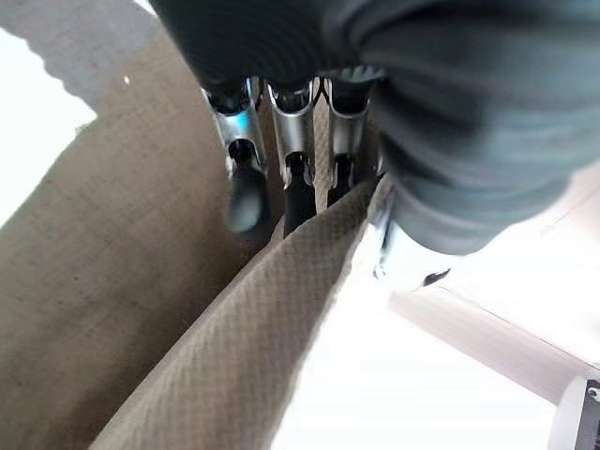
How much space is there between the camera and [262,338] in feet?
0.294

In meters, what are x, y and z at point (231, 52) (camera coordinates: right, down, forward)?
(-0.019, -0.046, 0.072)

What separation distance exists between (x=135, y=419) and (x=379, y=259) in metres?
0.093

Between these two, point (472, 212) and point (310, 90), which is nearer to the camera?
point (472, 212)

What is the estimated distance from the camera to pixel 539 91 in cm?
4.6

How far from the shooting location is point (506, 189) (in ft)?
0.209

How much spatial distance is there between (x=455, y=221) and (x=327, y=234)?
0.044 metres

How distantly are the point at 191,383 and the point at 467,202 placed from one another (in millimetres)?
88

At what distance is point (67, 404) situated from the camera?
0.192 meters

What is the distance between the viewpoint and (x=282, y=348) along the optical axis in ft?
0.289

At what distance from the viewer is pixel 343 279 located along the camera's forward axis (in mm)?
93

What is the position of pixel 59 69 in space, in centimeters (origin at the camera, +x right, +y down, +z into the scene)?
(-12.4, -8.6, 14.6)

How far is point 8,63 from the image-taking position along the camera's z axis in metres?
0.132

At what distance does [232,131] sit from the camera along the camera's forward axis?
0.382 feet

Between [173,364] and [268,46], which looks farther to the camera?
[173,364]

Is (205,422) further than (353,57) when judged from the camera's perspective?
Yes

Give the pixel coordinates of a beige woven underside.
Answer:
(217, 356)

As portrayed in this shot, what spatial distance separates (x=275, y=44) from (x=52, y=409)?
0.808 feet
